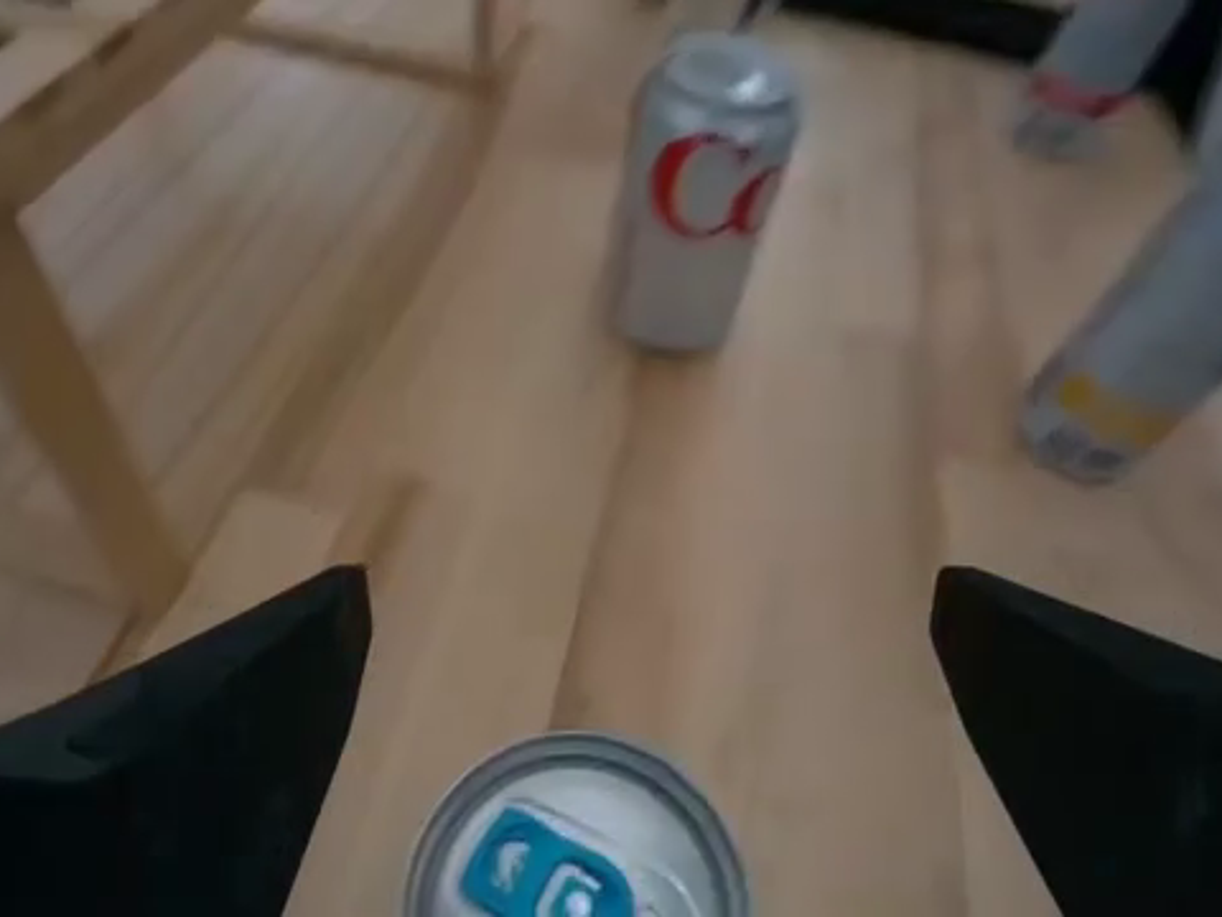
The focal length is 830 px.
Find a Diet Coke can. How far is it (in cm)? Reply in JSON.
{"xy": [719, 100], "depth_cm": 29.3}
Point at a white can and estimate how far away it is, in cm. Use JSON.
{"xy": [1103, 42], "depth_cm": 48.7}
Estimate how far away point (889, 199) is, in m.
0.490
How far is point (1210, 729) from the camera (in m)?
0.066
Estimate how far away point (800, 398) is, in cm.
37.8
